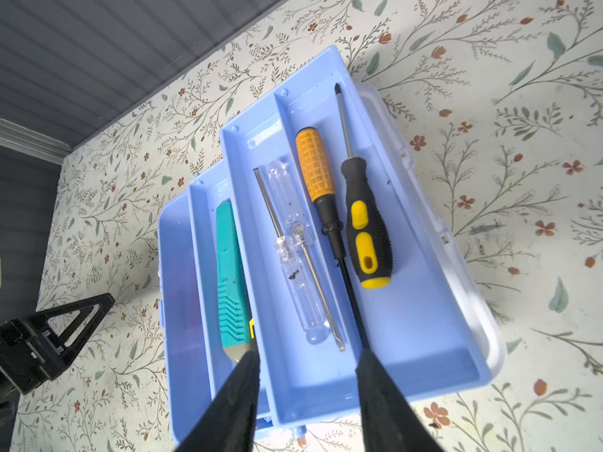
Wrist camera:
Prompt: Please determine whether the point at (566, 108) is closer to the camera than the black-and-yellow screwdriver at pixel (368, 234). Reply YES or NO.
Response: NO.

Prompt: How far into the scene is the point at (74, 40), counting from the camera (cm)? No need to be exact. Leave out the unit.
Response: 50

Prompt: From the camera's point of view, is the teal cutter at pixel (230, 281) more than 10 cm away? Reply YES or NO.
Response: YES.

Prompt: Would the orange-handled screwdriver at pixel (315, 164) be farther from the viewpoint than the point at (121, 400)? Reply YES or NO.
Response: NO.

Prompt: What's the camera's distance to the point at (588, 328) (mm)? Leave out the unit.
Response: 188

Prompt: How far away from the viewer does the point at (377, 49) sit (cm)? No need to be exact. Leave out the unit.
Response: 33

